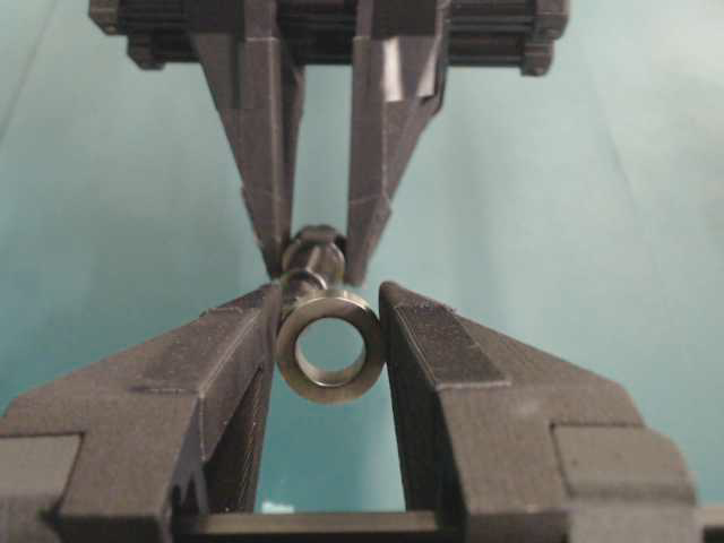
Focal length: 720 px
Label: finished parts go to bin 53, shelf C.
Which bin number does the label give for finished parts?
The label says finished parts go to bin 53.

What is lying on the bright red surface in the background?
The surface is teal, not red.

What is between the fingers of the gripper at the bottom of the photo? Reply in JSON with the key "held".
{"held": "metal ring"}

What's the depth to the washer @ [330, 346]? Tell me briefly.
29.8 cm, roughly.

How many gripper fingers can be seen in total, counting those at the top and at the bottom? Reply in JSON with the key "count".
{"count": 4}

